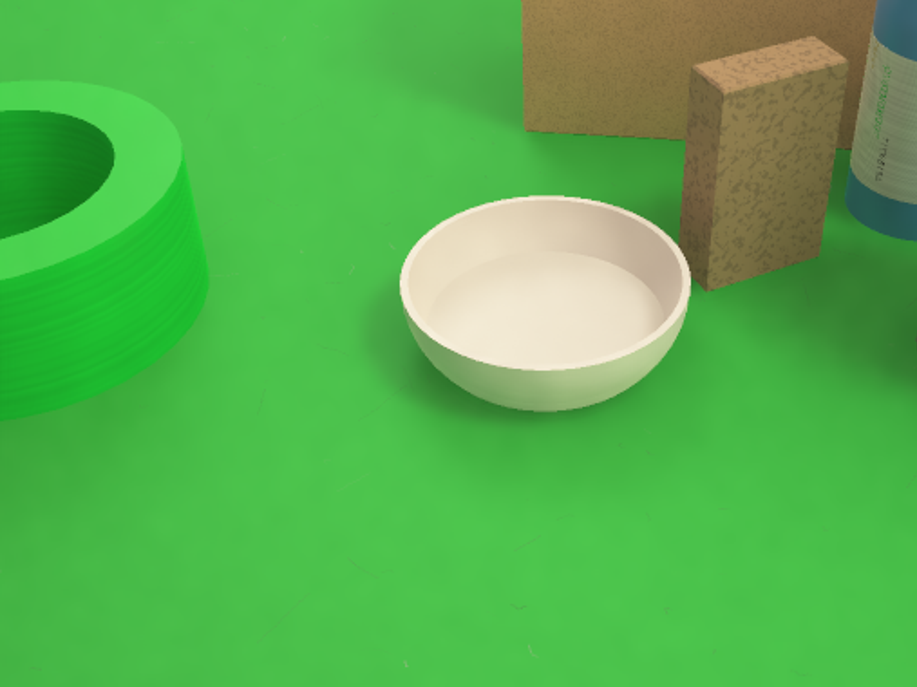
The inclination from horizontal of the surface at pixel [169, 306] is 90 degrees.
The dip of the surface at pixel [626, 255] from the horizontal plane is 67 degrees.
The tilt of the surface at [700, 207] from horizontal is 90 degrees.
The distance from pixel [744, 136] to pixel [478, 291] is 0.097m.
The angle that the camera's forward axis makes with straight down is 50 degrees.
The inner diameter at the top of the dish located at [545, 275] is 0.083m.
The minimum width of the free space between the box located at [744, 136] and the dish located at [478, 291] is 0.012m.
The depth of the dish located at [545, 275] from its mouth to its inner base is 0.018m.
